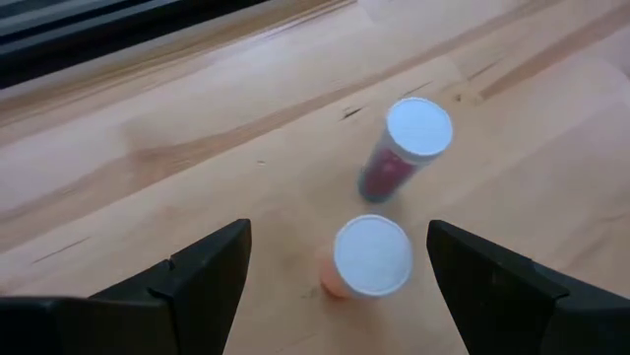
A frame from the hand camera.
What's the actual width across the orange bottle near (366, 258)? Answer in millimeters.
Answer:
25 millimeters.
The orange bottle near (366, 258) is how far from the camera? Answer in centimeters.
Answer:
10.2 centimeters.
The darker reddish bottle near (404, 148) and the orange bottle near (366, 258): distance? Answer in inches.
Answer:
1.8 inches.
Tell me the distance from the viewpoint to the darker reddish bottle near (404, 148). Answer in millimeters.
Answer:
120 millimeters.
